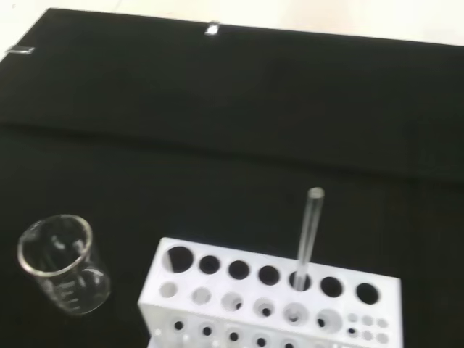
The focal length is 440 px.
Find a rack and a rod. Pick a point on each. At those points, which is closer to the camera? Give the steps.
Rack: pixel (275, 304), depth ≈ 39.2 cm
Rod: pixel (308, 233), depth ≈ 30.9 cm
Depths: 30.9 < 39.2
Closer: rod
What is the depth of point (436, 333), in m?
0.461
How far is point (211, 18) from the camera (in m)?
0.889
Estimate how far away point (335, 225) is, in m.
0.551
